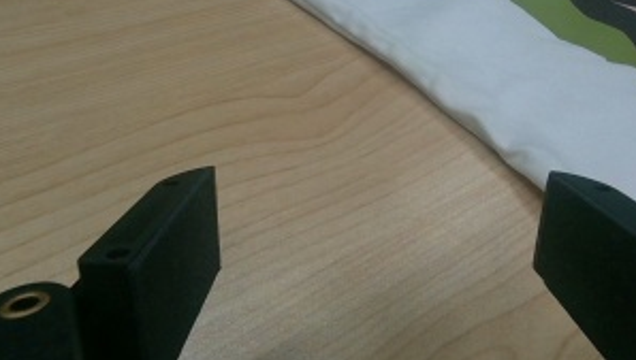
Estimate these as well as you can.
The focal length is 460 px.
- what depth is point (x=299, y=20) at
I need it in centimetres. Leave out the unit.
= 22.4
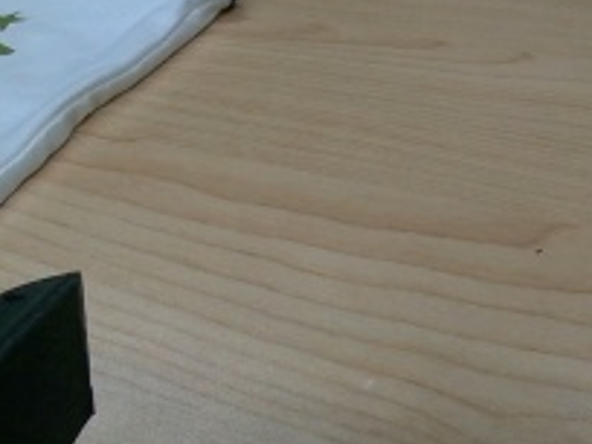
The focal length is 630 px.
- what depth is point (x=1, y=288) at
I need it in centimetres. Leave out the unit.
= 16.1
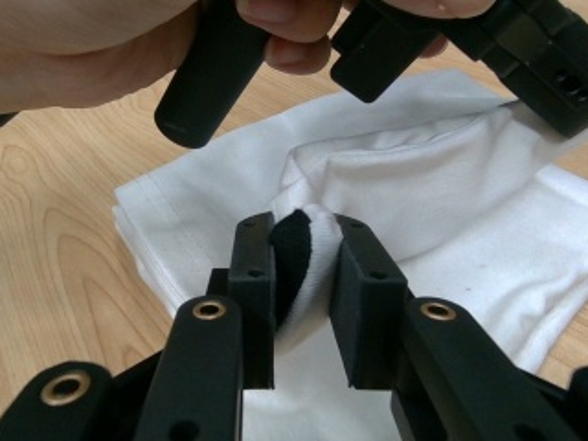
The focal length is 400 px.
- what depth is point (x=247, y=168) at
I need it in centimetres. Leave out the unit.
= 22.5
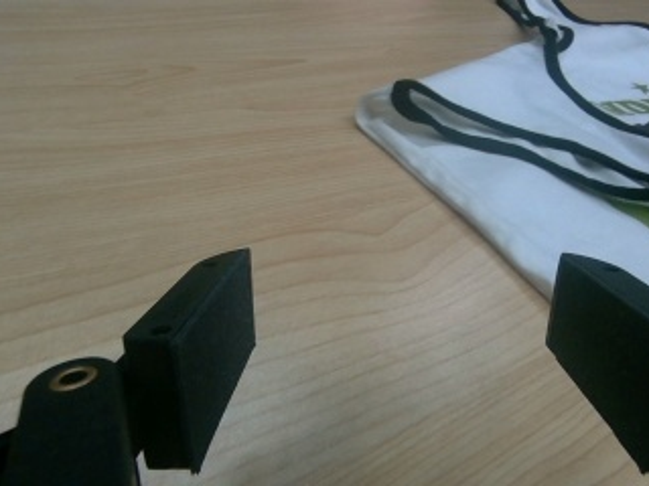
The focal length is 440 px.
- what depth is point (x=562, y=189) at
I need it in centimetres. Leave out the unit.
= 21.0
